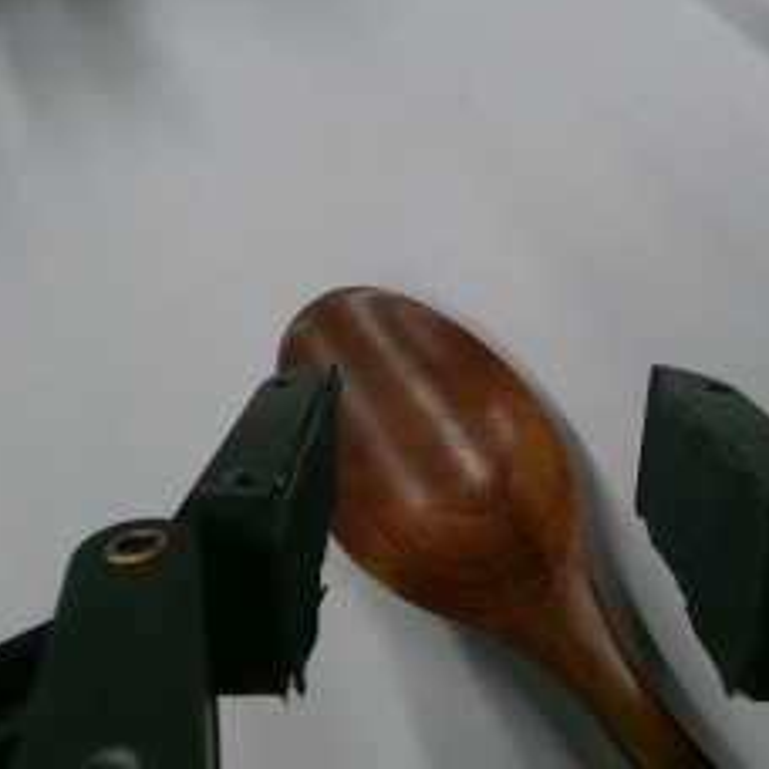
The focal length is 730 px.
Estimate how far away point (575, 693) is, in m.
0.107
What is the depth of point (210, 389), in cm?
15.4
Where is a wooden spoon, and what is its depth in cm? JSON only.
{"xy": [446, 467], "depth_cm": 10.3}
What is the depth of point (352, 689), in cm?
12.0
